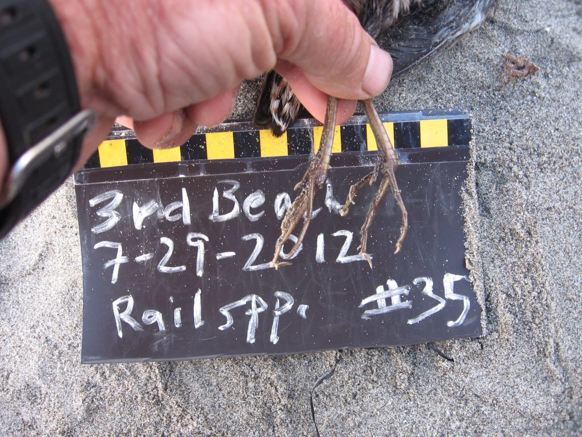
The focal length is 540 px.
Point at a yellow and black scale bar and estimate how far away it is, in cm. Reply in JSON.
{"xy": [289, 142], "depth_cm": 19.9}
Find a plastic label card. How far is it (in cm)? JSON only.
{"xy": [232, 229], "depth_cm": 20.0}
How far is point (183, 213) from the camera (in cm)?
20.1
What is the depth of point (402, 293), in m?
0.199
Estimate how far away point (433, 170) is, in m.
0.199
